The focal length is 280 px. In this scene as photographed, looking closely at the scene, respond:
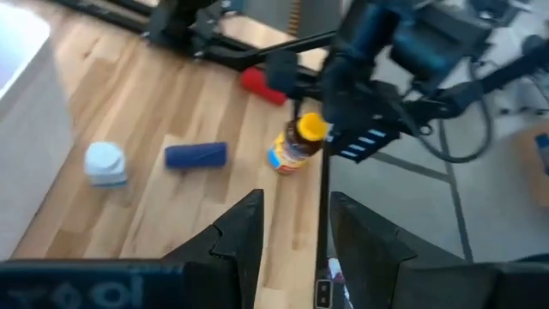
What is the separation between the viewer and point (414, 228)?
170.1 cm

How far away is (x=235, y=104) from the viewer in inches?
23.13

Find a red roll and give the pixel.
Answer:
[262, 86]

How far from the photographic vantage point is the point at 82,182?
0.421m

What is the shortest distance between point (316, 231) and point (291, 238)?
0.055 metres

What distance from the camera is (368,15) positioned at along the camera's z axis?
28.1 centimetres

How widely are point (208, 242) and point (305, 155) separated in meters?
0.429

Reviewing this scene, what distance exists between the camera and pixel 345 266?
0.088 metres

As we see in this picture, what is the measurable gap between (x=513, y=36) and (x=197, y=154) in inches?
150.90

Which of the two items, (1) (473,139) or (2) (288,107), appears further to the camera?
(1) (473,139)

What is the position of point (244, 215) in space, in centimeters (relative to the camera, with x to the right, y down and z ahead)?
(-0.9, 1.7, 8.1)

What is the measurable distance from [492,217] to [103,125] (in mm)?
2489

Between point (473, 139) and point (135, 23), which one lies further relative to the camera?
point (473, 139)

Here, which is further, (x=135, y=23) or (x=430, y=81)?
(x=135, y=23)

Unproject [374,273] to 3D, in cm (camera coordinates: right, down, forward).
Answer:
(2.4, 2.9, 6.8)

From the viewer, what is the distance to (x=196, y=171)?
0.495 metres

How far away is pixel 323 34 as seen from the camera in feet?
1.768

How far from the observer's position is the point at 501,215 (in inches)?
81.22
